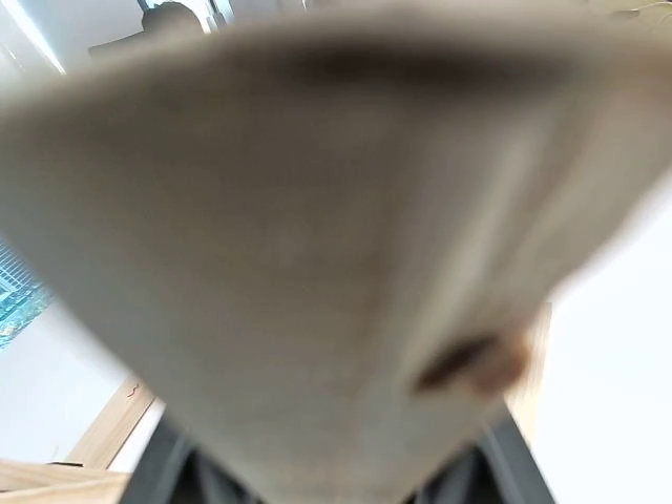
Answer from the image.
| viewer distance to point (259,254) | 4.8 centimeters. |
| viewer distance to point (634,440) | 17.3 centimeters. |
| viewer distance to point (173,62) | 4.3 centimeters. |
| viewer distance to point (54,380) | 38.0 centimeters. |
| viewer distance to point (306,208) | 4.6 centimeters. |
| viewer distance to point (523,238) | 5.1 centimeters. |
